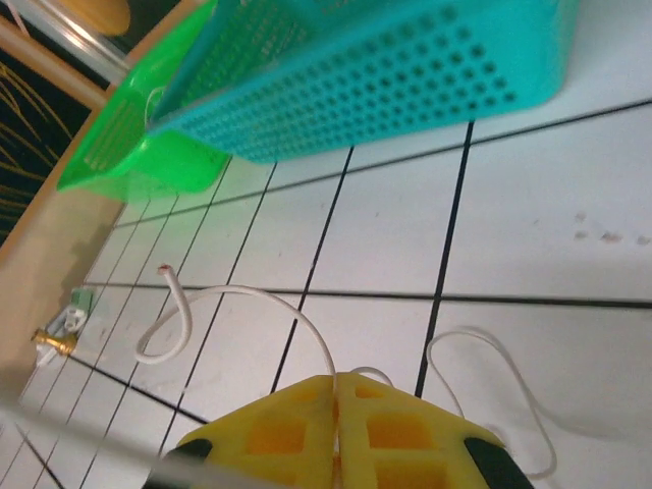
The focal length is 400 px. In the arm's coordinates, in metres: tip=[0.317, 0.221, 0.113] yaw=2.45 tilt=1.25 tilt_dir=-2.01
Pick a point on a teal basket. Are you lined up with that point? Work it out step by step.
Teal basket: at (465, 71)
Going straight down, the gripper lands at: (500, 470)
Error right in the picture ≈ 0.052 m, ignoring height (the point only appears left of the landing spot because of the viewpoint)
Error up in the picture ≈ 0.161 m
Picture right, in the arm's axes = (cos(yaw), sin(yaw)) = (cos(2.45), sin(2.45)) = (-0.770, 0.638)
Picture up, in the arm's axes = (-sin(yaw), cos(yaw)) = (-0.638, -0.770)
Move = error right × picture right + error up × picture up = 0.052 × (-0.770, 0.638) + 0.161 × (-0.638, -0.770) = (-0.143, -0.091) m
Target = tip + move = (0.317, 0.221) + (-0.143, -0.091) = (0.174, 0.130) m
Length of the move = √((-0.143)² + (-0.091)²) = 0.169 m
Lined up (within 0.02 m)? 0.169 ≥ 0.02, so no
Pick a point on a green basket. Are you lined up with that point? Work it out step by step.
Green basket: at (120, 163)
Going straight down, the gripper lands at: (500, 470)
Error right in the picture ≈ -0.251 m
Error up in the picture ≈ 0.284 m
Picture right, in the arm's axes = (cos(yaw), sin(yaw)) = (cos(2.45), sin(2.45)) = (-0.770, 0.638)
Picture up, in the arm's axes = (-sin(yaw), cos(yaw)) = (-0.638, -0.770)
Move = error right × picture right + error up × picture up = -0.251 × (-0.770, 0.638) + 0.284 × (-0.638, -0.770) = (0.012, -0.379) m
Target = tip + move = (0.317, 0.221) + (0.012, -0.379) = (0.329, -0.158) m
Length of the move = √(0.012² + (-0.379)²) = 0.379 m
Lined up (within 0.02 m)? 0.379 ≥ 0.02, so no
